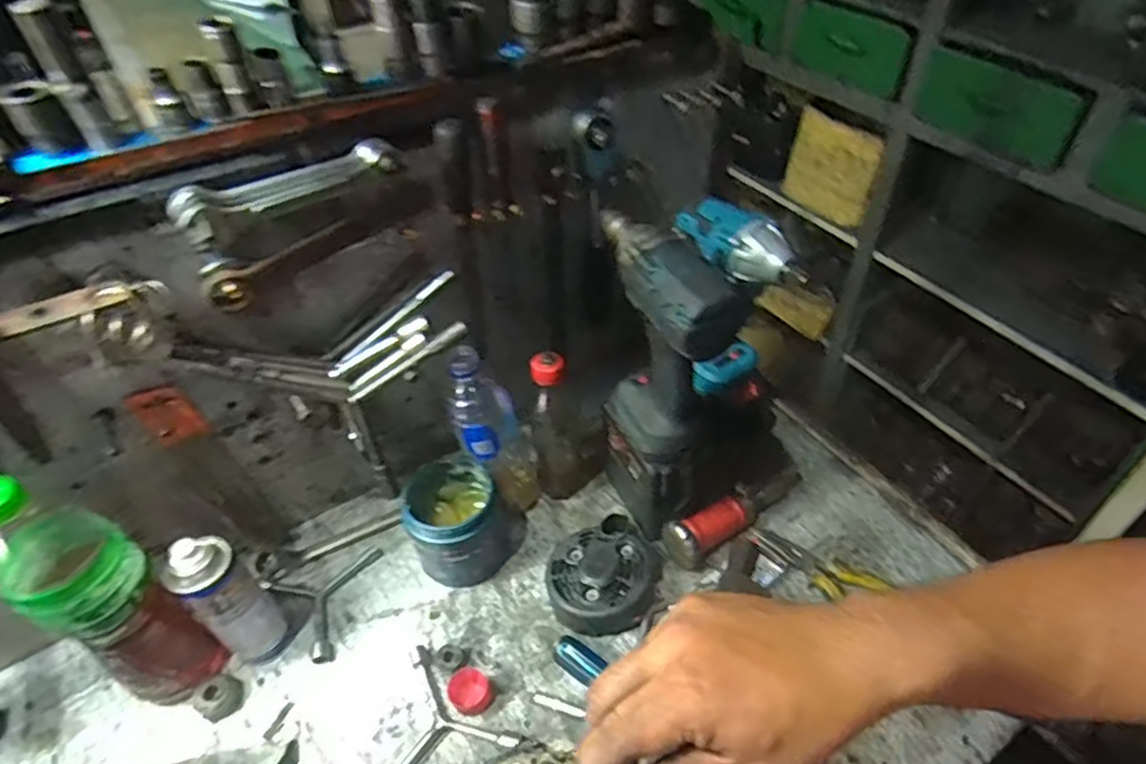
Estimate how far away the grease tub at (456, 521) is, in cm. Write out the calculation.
Edges: (414, 474), (498, 571)
True size parallel to the image plane: about 13.1 cm
Size in pixels = sqrt((498 - 414)^2 + (571 - 474)^2) = 128 px
Focal length: about 680 px
Depth = focal length * true size / size in pixels = 680 * 13.1 / 128 = 69.6 cm
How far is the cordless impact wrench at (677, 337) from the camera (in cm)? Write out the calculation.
Edges: (646, 224), (653, 540)
True size parallel to the image plane: about 29.8 cm
Size in pixels = sqrt((653 - 646)^2 + (540 - 224)^2) = 316 px
Depth = focal length * true size / size in pixels = 680 * 29.8 / 316 = 64.1 cm
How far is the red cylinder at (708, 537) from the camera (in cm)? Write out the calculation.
Edges: (674, 562), (749, 500)
True size parallel to the image plane: about 10.3 cm
Size in pixels = sqrt((749 - 674)^2 + (562 - 500)^2) = 97 px
Depth = focal length * true size / size in pixels = 680 * 10.3 / 97 = 72.2 cm
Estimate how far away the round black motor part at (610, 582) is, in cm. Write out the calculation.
Edges: (614, 513), (614, 635)
True size parallel to the image plane: about 12.3 cm
Size in pixels = 635 - 513 = 122 px
Depth = focal length * true size / size in pixels = 680 * 12.3 / 122 = 68.6 cm
